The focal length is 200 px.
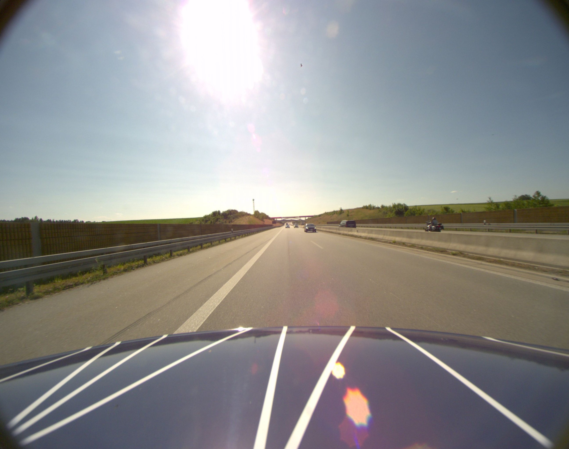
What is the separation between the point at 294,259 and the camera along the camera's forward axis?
30.6 feet

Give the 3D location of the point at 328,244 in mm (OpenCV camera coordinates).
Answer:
(3252, 1344, 15211)

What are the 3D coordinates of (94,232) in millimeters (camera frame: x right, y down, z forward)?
(-7864, 248, 8240)

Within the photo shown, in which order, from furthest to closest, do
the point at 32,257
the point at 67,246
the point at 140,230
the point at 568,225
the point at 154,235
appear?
the point at 568,225, the point at 154,235, the point at 140,230, the point at 67,246, the point at 32,257

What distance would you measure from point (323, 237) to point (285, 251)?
11.0 meters

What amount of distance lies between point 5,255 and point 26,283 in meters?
2.14

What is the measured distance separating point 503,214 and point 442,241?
1900 centimetres

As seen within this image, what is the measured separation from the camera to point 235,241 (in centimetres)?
2082

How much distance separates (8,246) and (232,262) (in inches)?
256

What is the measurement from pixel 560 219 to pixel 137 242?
103ft

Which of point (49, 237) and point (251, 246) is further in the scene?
point (251, 246)

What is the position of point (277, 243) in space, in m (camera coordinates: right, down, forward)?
(-0.73, 1.44, 17.72)

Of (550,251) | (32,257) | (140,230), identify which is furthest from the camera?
(140,230)

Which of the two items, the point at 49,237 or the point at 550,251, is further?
the point at 49,237

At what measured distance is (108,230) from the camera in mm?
8909

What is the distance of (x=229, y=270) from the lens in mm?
7537

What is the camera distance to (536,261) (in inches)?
238

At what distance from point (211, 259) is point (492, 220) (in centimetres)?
2941

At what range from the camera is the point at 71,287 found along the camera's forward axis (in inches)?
240

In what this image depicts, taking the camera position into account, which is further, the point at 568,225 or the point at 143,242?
the point at 568,225

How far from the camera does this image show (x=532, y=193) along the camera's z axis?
2243 cm

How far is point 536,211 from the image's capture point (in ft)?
59.9

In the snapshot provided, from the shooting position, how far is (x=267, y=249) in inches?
537
